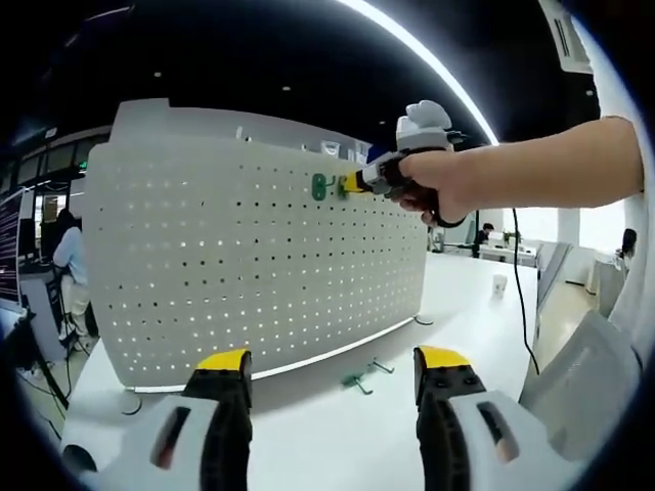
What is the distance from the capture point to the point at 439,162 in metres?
0.195

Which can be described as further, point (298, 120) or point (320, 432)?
point (298, 120)

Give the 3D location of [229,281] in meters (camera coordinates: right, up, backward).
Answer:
(-0.140, -0.043, -0.273)

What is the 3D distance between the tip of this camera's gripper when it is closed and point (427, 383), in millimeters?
69

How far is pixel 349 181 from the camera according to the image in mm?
338

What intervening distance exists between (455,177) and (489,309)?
0.636 metres

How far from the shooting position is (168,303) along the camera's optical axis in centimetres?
22.3

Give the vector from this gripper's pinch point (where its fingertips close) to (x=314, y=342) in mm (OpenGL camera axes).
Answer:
(-28, -117, -247)

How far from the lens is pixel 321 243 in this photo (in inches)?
13.93

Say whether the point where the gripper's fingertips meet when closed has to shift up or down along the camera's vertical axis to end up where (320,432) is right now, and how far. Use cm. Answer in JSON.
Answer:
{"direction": "down", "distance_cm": 18.5}

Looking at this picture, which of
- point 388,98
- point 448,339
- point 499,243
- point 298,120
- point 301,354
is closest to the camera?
point 301,354

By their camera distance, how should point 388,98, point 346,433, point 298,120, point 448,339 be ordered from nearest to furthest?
point 346,433 < point 448,339 < point 388,98 < point 298,120

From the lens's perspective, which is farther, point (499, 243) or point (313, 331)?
point (499, 243)

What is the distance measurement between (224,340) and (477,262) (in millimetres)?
1841

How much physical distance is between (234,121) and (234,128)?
0.113 meters

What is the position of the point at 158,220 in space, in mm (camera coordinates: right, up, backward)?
(-217, 38, -206)

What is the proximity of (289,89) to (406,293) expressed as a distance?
269.5cm

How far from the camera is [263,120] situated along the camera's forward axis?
251.5 cm

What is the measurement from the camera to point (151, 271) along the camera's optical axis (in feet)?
0.678

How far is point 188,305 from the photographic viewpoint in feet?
0.789

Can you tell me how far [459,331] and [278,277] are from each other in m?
0.468

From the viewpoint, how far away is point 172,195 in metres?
0.213

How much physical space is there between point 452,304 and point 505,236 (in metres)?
3.582

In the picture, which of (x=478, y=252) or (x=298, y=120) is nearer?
(x=478, y=252)

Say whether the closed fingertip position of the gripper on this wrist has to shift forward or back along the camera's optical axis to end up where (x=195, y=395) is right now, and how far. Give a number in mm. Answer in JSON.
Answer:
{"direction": "back", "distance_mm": 67}

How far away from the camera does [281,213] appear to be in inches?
12.10

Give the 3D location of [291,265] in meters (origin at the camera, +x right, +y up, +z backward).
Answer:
(-0.061, -0.023, -0.327)
